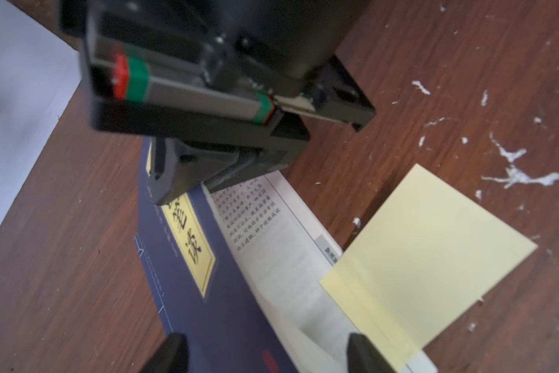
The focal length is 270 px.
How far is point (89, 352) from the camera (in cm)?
23.5
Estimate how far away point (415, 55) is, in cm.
15.9
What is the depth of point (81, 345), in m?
0.243
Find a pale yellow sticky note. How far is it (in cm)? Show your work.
Position in the image: (432, 250)
Edge pixels: (350, 319), (477, 204)
Span in the image = √((477 − 350)² + (319 − 204)²) = 171 px
Physical span ≈ 8.1 cm
Depth = focal length × physical span / span in the image = 270 × 8.1 / 171 = 12.8 cm
